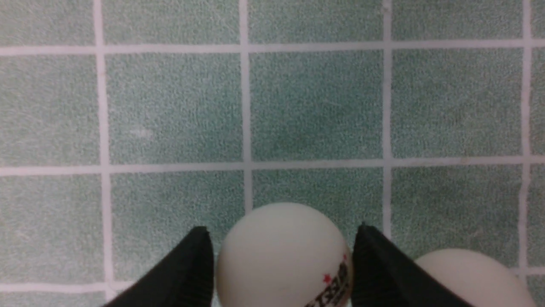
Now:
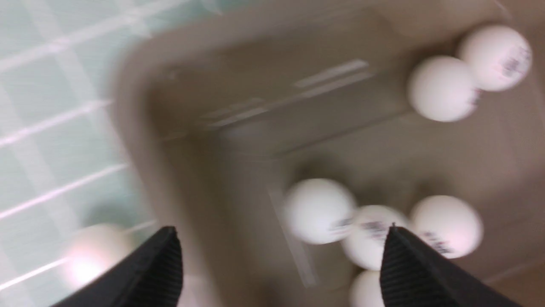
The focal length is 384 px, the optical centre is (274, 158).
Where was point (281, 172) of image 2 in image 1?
out of view
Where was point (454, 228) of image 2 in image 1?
out of view
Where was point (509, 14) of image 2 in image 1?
out of view
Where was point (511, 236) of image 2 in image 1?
out of view
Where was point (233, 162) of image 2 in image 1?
out of view
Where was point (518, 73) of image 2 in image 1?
out of view
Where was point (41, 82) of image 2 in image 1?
out of view
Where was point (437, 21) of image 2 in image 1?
out of view
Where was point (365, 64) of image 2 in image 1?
out of view
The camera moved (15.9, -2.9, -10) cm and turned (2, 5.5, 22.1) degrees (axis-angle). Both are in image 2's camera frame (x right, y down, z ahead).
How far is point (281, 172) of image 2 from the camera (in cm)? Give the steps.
Match in image 1: out of view, so can't triangulate
Estimated depth ≈ 24.8 cm
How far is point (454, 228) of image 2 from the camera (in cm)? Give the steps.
Match in image 1: out of view, so can't triangulate
Estimated depth ≈ 23.4 cm
